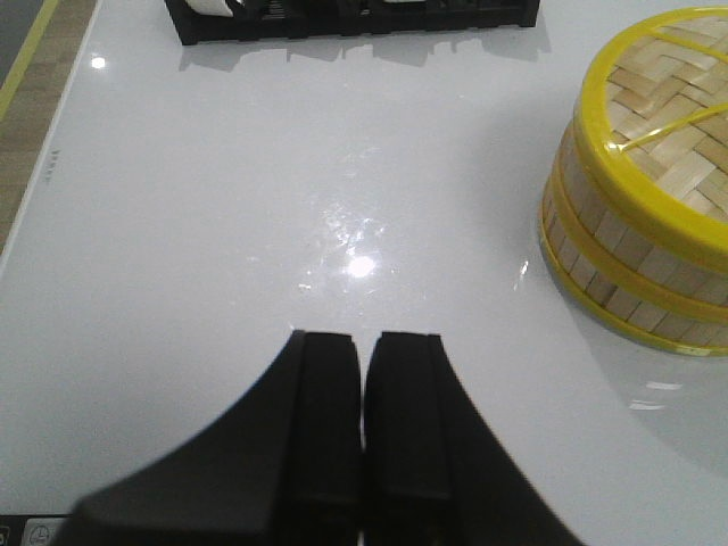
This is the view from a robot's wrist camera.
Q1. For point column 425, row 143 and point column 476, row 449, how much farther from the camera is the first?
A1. 46.4 centimeters

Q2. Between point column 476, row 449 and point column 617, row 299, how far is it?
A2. 36.4 centimeters

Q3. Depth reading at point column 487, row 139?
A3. 54.2 centimeters

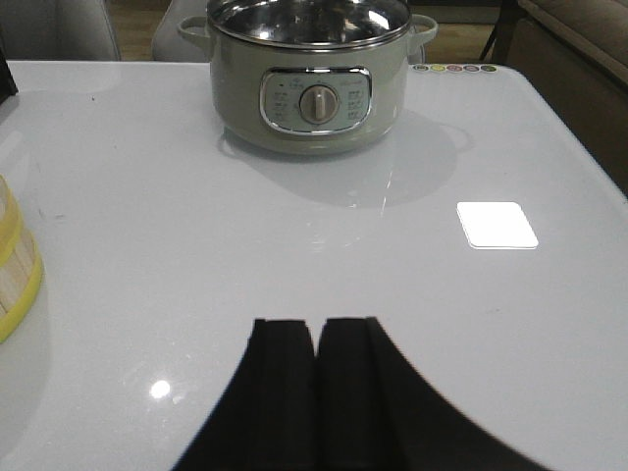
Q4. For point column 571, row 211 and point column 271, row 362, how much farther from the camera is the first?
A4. 42.8 centimeters

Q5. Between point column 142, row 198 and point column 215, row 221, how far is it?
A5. 9.0 centimeters

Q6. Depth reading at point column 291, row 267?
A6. 44.3 centimeters

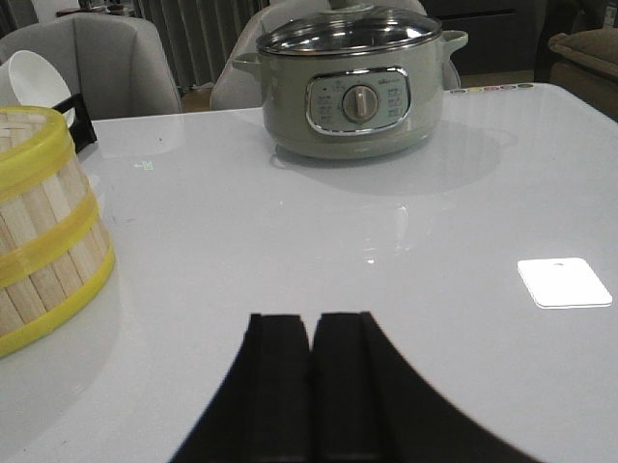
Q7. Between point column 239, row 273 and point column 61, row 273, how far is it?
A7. 14.2 centimeters

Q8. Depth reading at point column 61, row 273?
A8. 38.1 centimeters

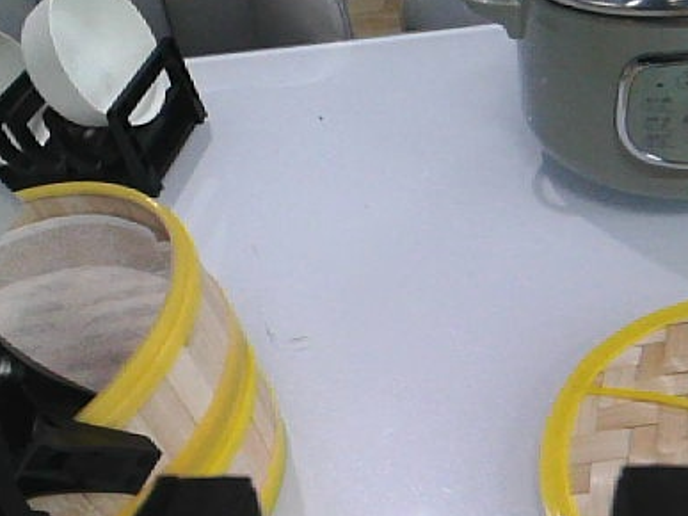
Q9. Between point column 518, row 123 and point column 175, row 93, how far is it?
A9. 29.0 centimeters

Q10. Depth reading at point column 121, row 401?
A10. 35.7 centimeters

